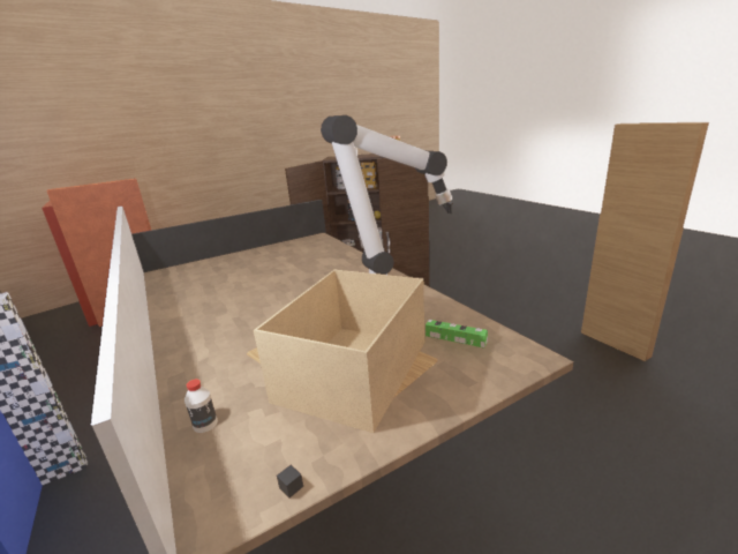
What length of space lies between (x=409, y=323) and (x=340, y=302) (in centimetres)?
31.4

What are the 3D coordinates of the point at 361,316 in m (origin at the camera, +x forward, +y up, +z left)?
(1.293, -0.131, 0.025)

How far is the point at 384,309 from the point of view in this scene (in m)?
1.24

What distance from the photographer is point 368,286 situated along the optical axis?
4.054ft

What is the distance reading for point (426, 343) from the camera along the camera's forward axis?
48.55 inches

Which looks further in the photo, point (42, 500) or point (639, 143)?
point (639, 143)

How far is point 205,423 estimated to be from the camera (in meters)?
0.94

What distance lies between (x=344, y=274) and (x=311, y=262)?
2.509 ft

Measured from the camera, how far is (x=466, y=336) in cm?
119.9

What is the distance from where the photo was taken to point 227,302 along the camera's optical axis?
1.62 meters

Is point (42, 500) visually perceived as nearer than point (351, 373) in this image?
No

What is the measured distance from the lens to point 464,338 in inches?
47.49

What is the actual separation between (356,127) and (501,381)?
36.41 inches

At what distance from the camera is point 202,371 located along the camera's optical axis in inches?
46.55

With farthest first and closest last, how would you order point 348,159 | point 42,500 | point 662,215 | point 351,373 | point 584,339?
point 584,339 → point 662,215 → point 42,500 → point 348,159 → point 351,373

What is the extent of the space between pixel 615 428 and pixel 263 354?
5.437 ft

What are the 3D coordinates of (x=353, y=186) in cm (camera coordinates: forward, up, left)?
(141.9, 32.8, 5.6)

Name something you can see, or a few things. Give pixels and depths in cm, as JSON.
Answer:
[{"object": "cube", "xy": [290, 481], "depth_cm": 75.8}, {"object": "bottle", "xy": [200, 406], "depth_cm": 92.0}, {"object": "box", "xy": [457, 332], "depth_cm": 121.0}]
